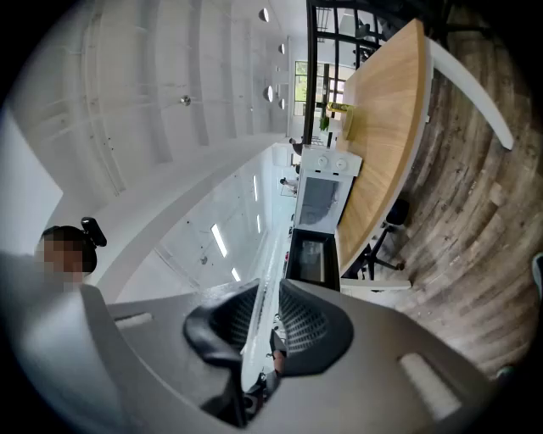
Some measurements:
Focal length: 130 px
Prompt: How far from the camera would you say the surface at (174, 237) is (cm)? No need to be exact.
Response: Its depth is about 245 cm.

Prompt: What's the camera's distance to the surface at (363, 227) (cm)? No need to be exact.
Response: I'd estimate 41 cm.

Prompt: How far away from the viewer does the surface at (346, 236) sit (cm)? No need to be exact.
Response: 54 cm or so.

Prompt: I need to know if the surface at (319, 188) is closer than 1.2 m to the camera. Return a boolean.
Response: true

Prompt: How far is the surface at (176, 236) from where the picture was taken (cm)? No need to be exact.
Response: 249 cm.

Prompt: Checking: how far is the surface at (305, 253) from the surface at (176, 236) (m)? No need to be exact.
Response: Best guess: 3.02 m.

